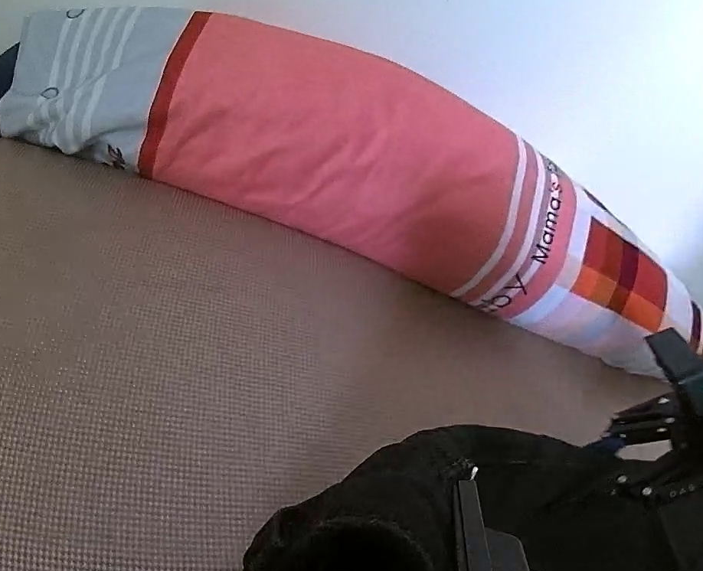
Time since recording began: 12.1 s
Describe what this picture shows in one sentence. A long coral, grey and checked bolster lies against a pale wall on a tan woven surface, with a crumpled black item and part of a black gripper in the foreground.
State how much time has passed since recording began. 12.1 s
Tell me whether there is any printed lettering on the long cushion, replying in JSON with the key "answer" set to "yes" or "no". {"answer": "yes"}
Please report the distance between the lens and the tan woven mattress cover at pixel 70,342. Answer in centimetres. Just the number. 23.5
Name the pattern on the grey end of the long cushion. White stripes
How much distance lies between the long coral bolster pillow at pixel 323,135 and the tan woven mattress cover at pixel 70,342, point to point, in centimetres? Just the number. 22.0
